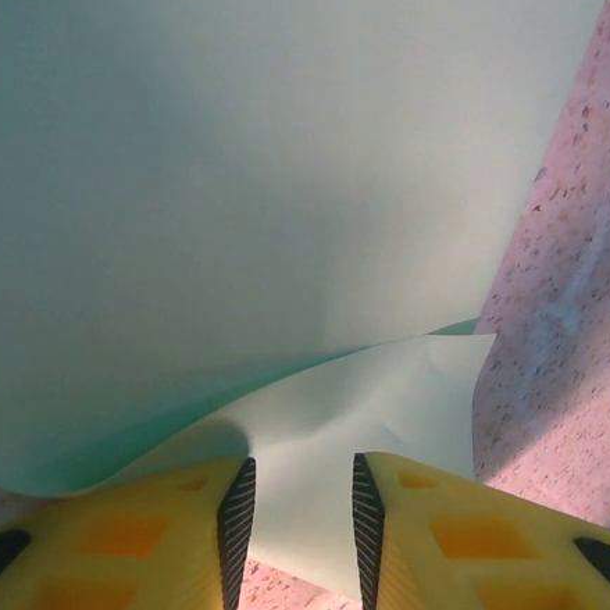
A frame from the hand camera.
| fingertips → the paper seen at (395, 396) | 2.8 cm |
